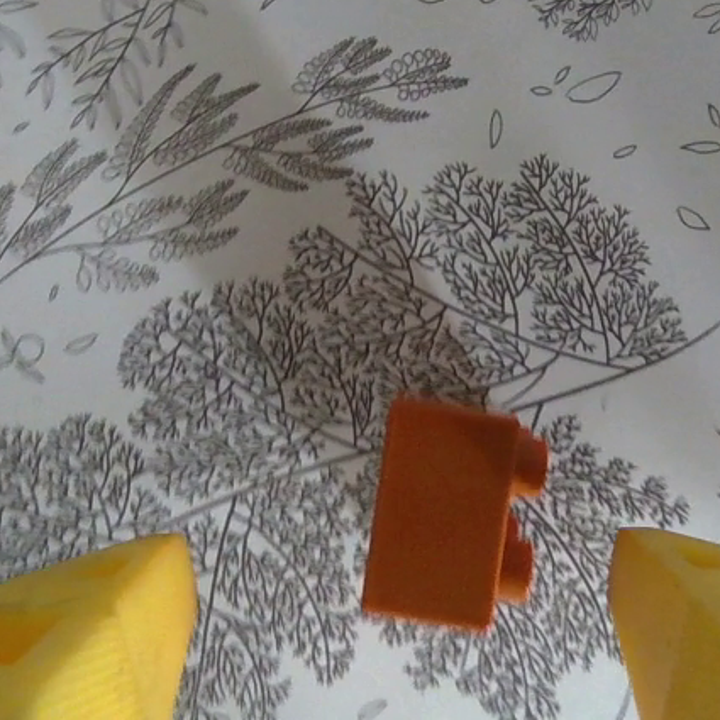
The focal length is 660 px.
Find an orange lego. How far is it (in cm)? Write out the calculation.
Pixel: (439, 507)
Edges: (441, 625), (472, 409)
Size in pixels = √((472 - 441)² + (625 - 409)²) = 218 px
Physical size ≈ 3.1 cm
Depth = focal length · physical size / size in pixels = 660 · 3.1 / 218 = 9.4 cm
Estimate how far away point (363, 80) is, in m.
0.132
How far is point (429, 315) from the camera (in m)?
0.129
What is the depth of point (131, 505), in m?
0.129
